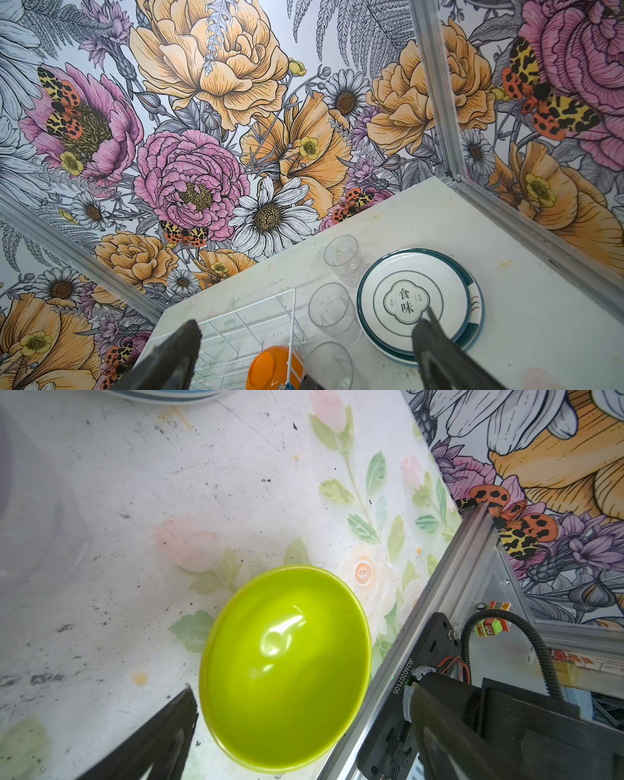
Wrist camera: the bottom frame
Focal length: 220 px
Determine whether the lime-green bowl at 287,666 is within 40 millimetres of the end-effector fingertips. Nope.
